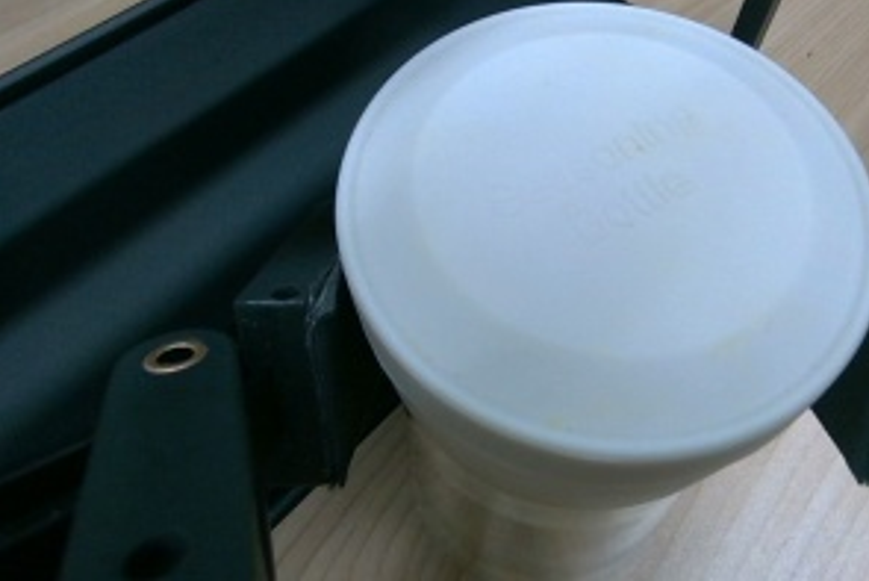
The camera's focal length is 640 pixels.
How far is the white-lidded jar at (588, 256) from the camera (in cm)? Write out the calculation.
Real size ≈ 6.1 cm
Opposite edges: (429, 48), (741, 455)
Size in the image = sqrt((741 - 429)^2 + (455 - 48)^2) = 513 px
Depth = focal length * real size / size in the image = 640 * 6.1 / 513 = 7.6 cm
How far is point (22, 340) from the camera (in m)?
0.19
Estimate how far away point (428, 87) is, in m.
0.08
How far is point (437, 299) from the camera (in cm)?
6.6
